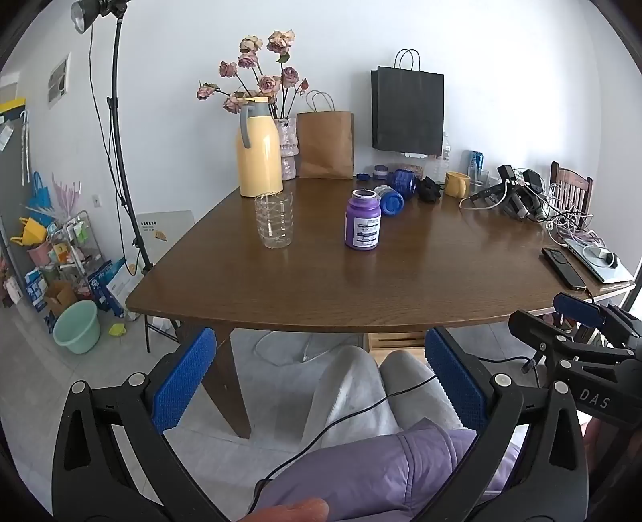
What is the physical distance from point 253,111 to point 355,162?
0.476 m

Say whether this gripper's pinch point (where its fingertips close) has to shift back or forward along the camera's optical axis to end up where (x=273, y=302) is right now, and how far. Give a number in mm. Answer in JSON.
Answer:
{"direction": "forward", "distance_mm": 193}

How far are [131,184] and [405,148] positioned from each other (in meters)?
1.341

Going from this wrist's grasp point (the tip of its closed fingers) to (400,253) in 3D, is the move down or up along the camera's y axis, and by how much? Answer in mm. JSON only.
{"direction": "up", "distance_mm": 39}

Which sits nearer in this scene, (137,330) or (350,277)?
(350,277)

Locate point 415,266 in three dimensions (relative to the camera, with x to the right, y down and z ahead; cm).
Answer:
(16.4, 1.7, 39.7)

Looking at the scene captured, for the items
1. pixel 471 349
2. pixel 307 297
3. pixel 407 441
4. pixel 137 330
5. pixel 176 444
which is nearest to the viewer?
pixel 407 441

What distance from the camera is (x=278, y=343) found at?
3.690ft

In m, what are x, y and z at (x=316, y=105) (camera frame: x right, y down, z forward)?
(-0.009, -0.576, 0.824)

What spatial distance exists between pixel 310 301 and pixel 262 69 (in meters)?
0.923

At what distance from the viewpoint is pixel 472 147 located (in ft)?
2.746

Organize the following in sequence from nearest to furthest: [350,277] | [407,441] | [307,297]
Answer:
[407,441] < [307,297] < [350,277]

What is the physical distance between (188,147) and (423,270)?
3.470 feet

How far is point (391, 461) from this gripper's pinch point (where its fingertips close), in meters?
0.197

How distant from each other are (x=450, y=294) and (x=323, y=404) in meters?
0.271

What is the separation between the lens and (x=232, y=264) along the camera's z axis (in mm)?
406

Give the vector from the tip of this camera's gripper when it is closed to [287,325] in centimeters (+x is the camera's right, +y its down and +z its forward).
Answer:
(-3.7, 4.9, 16.1)

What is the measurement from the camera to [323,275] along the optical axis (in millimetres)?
377

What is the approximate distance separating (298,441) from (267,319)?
2.415 ft

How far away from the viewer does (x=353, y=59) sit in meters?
0.714

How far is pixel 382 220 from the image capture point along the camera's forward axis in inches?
22.16

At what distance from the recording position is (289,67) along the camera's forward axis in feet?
2.019

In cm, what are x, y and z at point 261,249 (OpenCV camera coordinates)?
(-10.7, -1.2, 44.8)

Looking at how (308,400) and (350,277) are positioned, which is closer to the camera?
(350,277)

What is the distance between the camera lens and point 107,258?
1.281 metres

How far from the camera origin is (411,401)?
353 millimetres

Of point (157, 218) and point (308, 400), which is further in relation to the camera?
point (157, 218)
